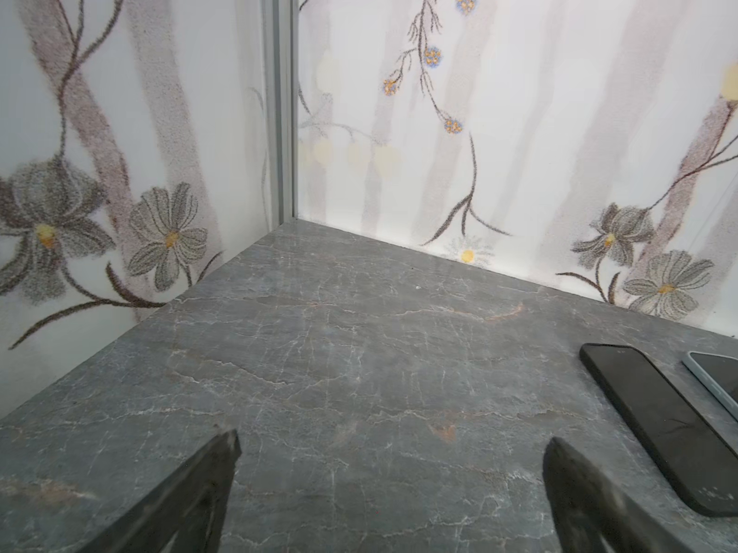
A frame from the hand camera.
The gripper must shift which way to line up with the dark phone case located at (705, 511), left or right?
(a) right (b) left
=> (a) right
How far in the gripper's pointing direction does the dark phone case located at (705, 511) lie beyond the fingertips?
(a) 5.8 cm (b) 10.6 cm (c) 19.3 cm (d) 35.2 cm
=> (a) 5.8 cm
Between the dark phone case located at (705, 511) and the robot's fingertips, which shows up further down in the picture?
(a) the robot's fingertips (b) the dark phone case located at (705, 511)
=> (b) the dark phone case located at (705, 511)
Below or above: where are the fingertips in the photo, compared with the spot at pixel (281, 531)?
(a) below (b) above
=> (b) above
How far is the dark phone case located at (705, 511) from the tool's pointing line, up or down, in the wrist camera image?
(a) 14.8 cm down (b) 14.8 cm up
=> (a) 14.8 cm down
